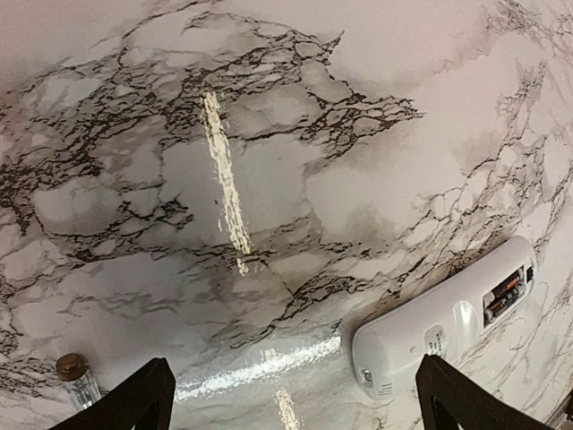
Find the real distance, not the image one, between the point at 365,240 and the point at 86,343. That's roughly 13.2 cm.
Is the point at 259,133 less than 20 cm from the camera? Yes.
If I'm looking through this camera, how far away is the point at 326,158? Roughly 12.6 cm.
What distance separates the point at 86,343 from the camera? Estimated at 10.0 cm.
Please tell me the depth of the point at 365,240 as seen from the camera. The point at 365,240 sits about 13.4 cm away.
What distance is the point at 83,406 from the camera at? Estimated at 9.9 cm.
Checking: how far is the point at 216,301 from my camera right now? Close to 11.6 cm.
